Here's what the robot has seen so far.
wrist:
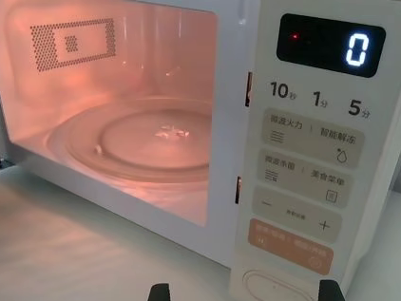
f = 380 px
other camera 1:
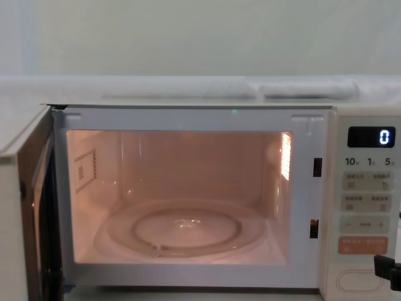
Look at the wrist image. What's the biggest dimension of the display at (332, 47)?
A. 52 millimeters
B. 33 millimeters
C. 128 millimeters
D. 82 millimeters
A.
